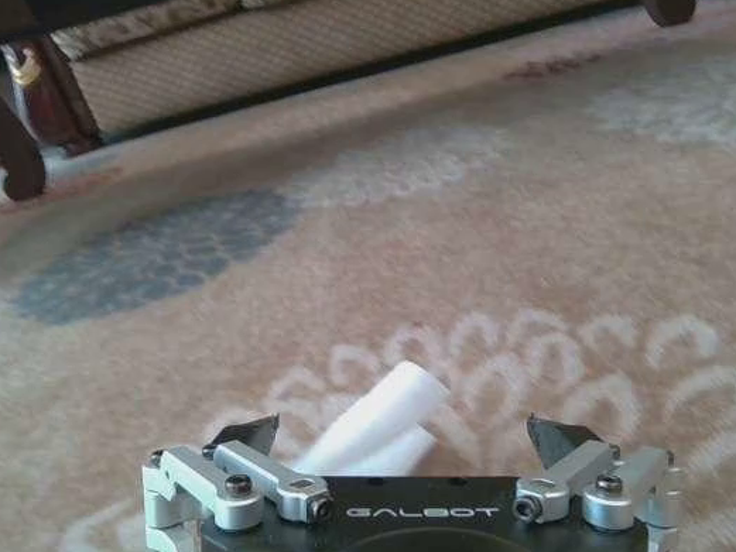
(1) Depth check: is the surface at (209, 105) in front of the surface at (212, 139) from the camera's point of view? Yes or no?
Solution: No.
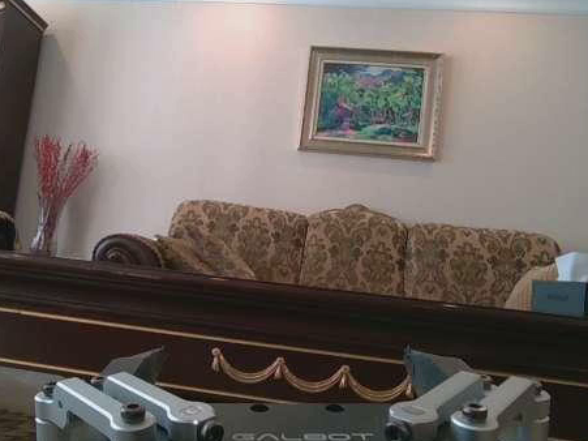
(2) Depth check: is the surface at (447, 326) in front of the surface at (527, 163) from the camera's point of view? Yes or no?
Solution: Yes.
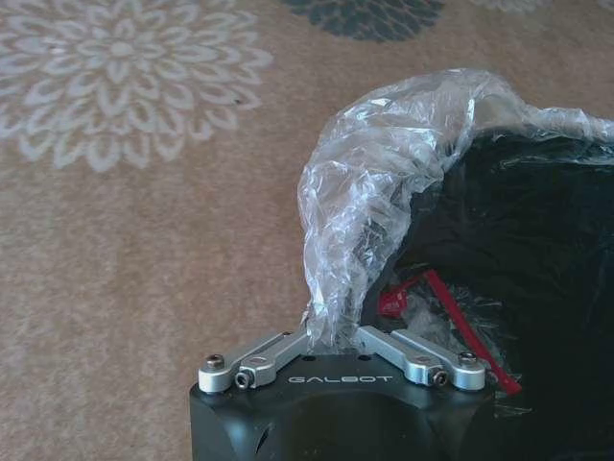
(3) Depth check: is the surface at (31, 266) in front of the surface at (388, 62) from the camera's point of view? Yes or no?
Solution: Yes.
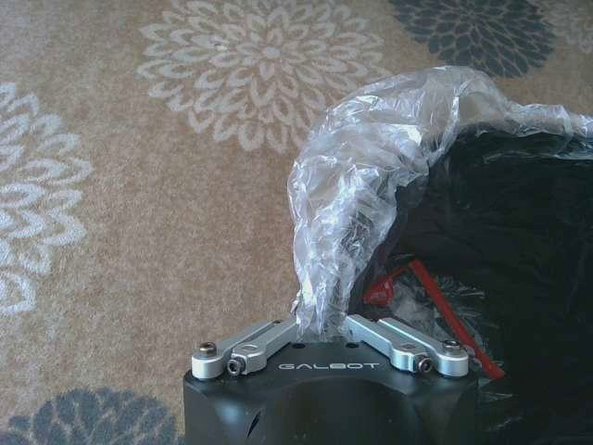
(4) Depth check: is the surface at (252, 67) in front of the surface at (191, 212) from the camera's point of view? Yes or no?
Solution: No.
